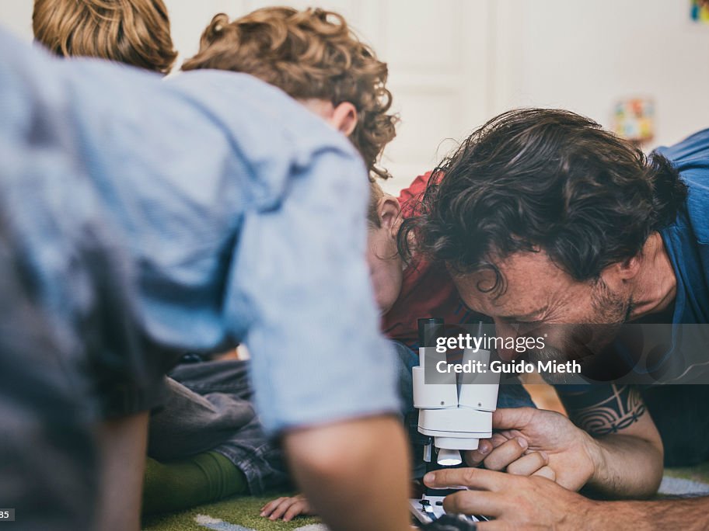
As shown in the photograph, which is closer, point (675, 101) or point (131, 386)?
point (131, 386)

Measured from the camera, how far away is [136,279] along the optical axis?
38 centimetres

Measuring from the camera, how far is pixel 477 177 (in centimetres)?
77

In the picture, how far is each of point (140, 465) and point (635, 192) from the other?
634 mm

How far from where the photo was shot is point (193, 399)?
890mm

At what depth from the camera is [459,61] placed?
3.37 ft

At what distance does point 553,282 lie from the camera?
29.7 inches

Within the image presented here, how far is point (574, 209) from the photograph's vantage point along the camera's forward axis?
743mm

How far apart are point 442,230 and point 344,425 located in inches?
16.9

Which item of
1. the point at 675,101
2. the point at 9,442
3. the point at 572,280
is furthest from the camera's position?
the point at 675,101

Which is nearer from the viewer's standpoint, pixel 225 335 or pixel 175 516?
pixel 225 335

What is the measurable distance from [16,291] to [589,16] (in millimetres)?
1262

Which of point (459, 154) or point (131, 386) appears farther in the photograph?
point (459, 154)

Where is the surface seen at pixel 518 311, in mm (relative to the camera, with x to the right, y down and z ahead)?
(188, 53, 751)

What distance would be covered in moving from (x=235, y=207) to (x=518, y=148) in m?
0.47

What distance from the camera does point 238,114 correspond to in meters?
0.41

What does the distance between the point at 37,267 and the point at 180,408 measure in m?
0.56

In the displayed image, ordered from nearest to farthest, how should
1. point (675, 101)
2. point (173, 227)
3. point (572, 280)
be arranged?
1. point (173, 227)
2. point (572, 280)
3. point (675, 101)

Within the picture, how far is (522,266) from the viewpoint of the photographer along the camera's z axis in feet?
2.43

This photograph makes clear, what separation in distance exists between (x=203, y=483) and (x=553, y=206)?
55 centimetres

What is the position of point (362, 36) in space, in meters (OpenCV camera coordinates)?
(0.01, -0.33, 0.92)

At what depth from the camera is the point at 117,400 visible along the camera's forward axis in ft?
1.85

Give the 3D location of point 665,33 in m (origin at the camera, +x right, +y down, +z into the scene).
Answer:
(0.65, -0.48, 1.37)
